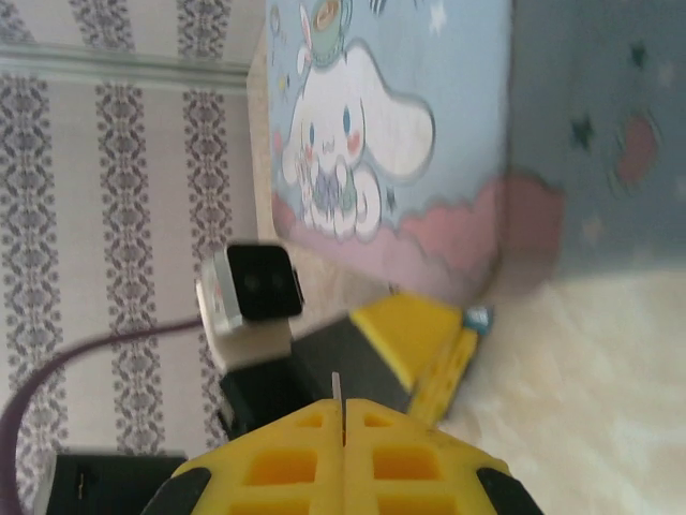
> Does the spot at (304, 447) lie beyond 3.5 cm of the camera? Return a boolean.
True
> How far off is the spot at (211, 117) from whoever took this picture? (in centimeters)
About 74.0 cm
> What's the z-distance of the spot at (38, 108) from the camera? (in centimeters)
About 64.3 cm
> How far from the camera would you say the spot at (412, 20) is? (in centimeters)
About 9.3 cm
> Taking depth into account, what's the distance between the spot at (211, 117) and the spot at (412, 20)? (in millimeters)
About 722 mm
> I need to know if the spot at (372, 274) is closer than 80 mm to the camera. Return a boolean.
False
